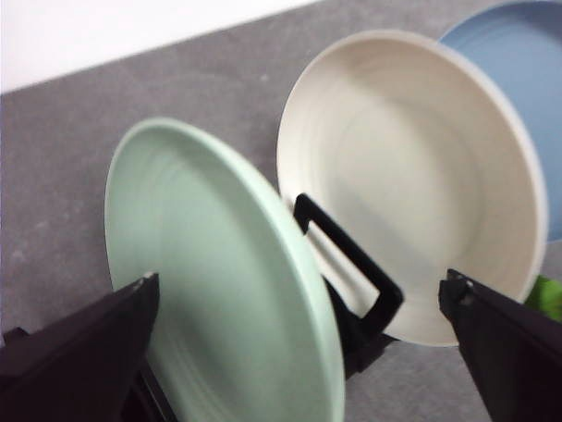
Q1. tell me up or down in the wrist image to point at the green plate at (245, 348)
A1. down

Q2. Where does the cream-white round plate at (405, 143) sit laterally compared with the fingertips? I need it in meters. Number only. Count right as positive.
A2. 0.066

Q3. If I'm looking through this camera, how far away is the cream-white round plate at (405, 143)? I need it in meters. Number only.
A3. 0.270

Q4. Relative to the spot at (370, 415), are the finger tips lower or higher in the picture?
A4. higher

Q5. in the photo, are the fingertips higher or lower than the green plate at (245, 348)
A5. higher

